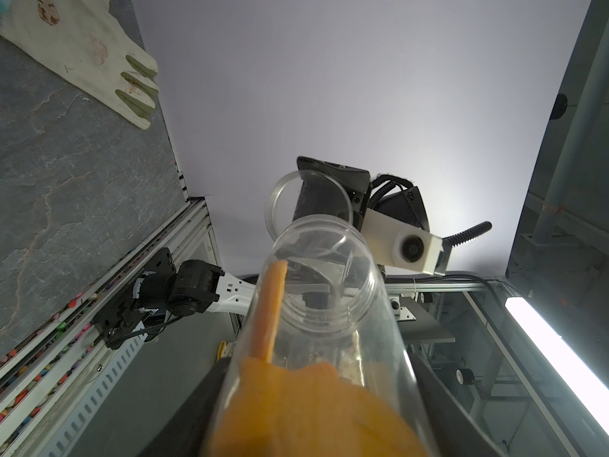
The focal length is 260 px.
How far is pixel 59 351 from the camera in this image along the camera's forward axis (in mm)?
350

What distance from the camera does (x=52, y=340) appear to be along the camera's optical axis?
0.351 metres

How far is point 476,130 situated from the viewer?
0.620 metres

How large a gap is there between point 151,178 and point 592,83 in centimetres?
249.4

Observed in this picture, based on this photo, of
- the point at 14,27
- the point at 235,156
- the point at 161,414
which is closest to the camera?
the point at 14,27

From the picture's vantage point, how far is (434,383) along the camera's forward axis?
77 mm

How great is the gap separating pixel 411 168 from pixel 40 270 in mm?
727

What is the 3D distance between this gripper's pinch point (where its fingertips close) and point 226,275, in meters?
0.408

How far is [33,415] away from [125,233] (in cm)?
24.7

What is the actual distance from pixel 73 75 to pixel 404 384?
1.688ft

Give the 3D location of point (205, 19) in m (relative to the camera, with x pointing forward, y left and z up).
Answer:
(0.541, 0.208, 0.412)

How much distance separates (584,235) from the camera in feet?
5.988

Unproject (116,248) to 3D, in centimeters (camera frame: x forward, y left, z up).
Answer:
(44.0, 31.6, -3.1)

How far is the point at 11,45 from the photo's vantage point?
0.299 m

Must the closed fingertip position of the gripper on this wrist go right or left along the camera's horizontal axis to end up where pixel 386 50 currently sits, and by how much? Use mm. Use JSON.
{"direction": "right", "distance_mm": 179}

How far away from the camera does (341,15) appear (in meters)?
0.535

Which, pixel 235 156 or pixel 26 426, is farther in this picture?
pixel 235 156

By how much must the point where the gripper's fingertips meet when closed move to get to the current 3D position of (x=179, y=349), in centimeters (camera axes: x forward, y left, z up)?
(51.9, 29.7, -21.8)

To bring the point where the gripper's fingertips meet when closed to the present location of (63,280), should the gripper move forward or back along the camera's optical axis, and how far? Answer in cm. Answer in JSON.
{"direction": "forward", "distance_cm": 25.8}

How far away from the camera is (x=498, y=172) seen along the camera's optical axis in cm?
66.3

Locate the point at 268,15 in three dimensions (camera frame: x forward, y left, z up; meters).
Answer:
(0.539, 0.076, 0.422)

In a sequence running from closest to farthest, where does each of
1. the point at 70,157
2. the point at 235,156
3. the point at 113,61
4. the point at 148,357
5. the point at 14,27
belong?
the point at 14,27 → the point at 70,157 → the point at 113,61 → the point at 148,357 → the point at 235,156

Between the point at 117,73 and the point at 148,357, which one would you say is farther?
the point at 148,357

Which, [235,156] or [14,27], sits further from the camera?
[235,156]

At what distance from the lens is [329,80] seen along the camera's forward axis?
1.934 ft

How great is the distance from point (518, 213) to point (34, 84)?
40.32 inches

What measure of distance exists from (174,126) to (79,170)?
30.9 cm
